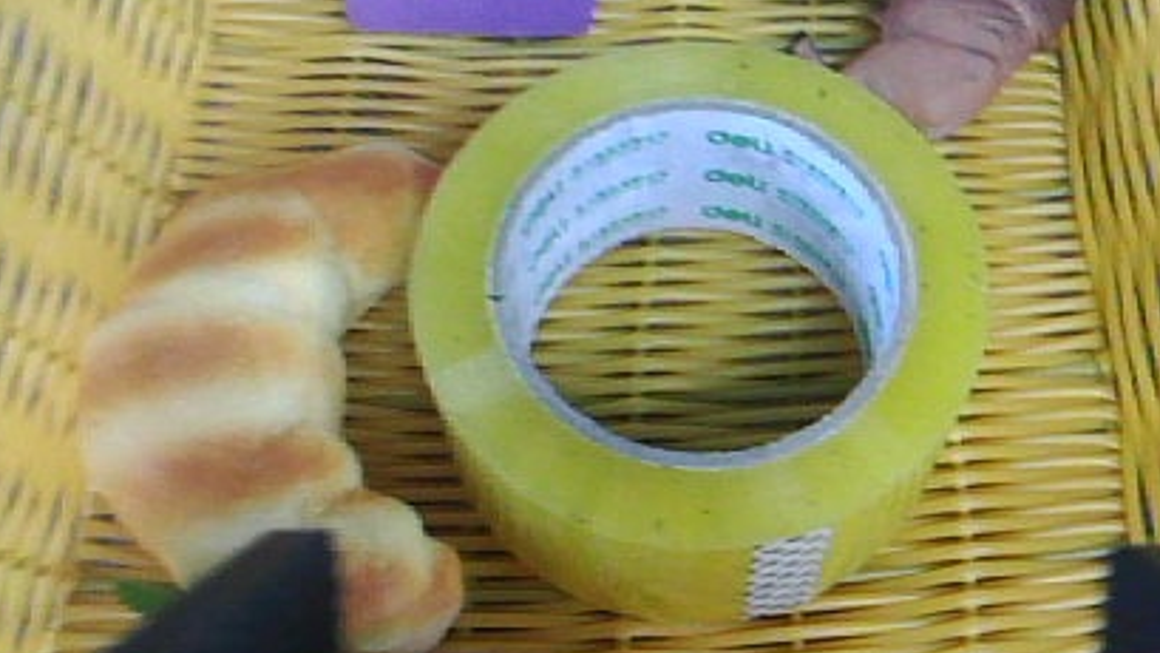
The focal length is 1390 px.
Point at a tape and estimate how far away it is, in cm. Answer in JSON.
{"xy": [628, 146], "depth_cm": 29.3}
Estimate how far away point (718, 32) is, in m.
0.356
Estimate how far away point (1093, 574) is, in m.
0.294
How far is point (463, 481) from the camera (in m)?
0.281
